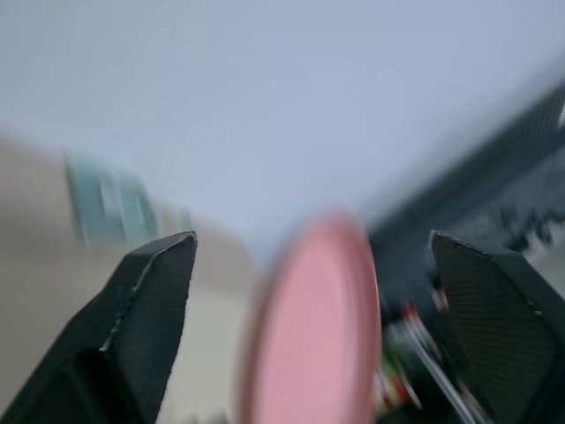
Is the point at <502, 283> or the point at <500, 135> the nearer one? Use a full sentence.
Of the point at <502, 283> and the point at <500, 135>, the one in front from the camera's view is the point at <502, 283>.
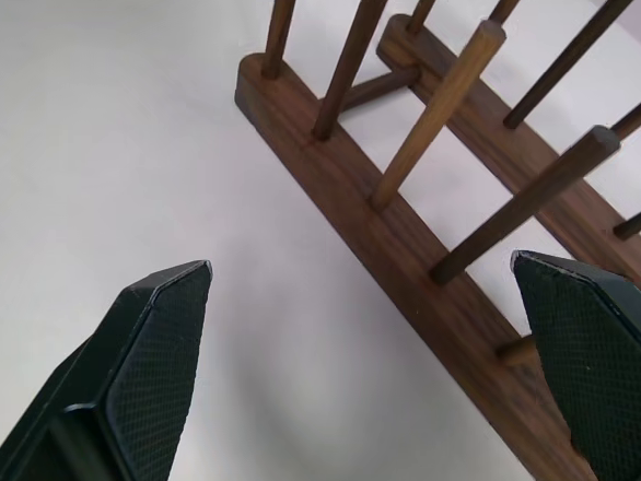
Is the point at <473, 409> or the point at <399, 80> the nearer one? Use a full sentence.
Of the point at <473, 409> and the point at <399, 80>, the one in front from the camera's view is the point at <473, 409>.
